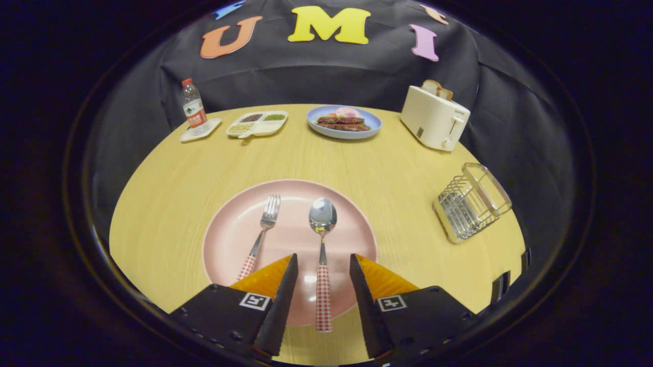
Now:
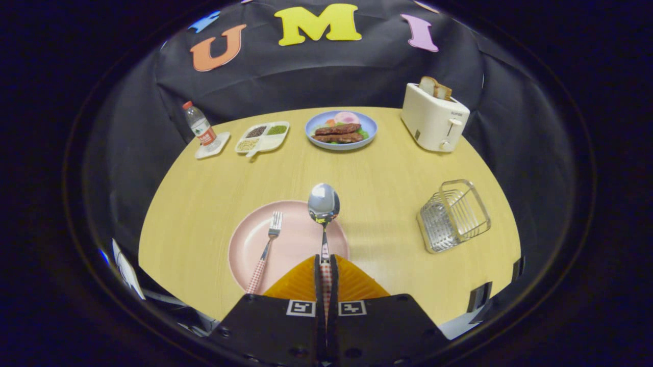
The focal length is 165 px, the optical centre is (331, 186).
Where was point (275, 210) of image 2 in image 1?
[271, 193]
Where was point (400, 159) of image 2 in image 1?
[405, 153]
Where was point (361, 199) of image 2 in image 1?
[372, 186]
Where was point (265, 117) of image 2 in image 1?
[260, 108]
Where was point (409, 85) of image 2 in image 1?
[411, 87]
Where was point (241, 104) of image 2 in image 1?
[237, 94]
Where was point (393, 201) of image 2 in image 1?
[406, 190]
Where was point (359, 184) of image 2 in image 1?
[368, 171]
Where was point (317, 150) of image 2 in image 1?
[318, 137]
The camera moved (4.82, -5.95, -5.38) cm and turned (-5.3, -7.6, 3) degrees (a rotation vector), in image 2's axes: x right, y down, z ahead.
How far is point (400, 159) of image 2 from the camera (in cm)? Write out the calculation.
Same point in image 1: (405, 153)
Lens distortion: too large to triangulate
Depth ≈ 38.2 cm
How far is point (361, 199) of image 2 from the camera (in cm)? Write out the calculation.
Same point in image 1: (372, 186)
Lens distortion: small
With the camera's turn undone = (372, 186) rotated by (5.3, 7.6, -3) degrees = (396, 167)
Disparity in x = 396 − 361 = 35 px
Pixels from centre = 396 − 331 = 65 px
Depth = (focal length × move right − pixels from centre × move ahead) ÷ disparity = (165 × 4.82 − 65 × (-5.38)) ÷ 35 = (795.3 − (-349.7)) ÷ 35 = 1145 ÷ 35 = 32.7 cm
